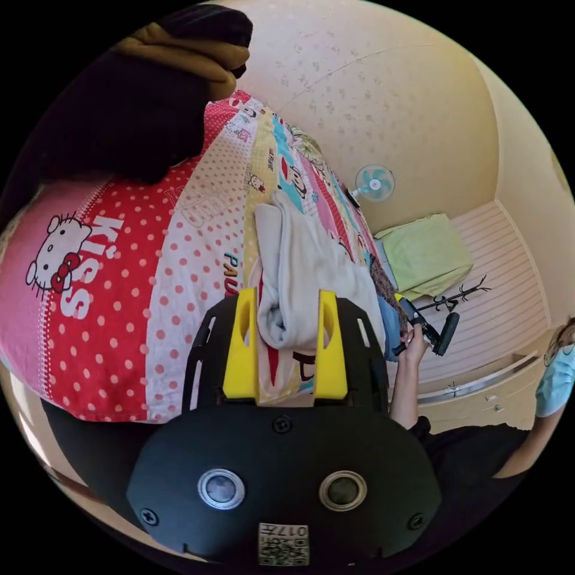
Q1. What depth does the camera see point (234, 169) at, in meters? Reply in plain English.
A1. Seen from the camera, point (234, 169) lies at a depth of 0.332 m.

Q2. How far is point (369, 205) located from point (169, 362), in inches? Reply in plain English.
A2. Measured point to point, point (369, 205) and point (169, 362) are 99.5 in apart.

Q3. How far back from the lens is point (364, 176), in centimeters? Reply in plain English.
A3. Point (364, 176) is at a depth of 139.5 cm.

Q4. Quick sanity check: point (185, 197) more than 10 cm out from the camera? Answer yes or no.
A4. yes

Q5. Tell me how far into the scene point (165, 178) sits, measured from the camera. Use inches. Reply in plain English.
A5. From where the picture was taken, point (165, 178) is about 7.4 in away.

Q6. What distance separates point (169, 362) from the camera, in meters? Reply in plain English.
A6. The camera sees point (169, 362) at a depth of 0.140 m.

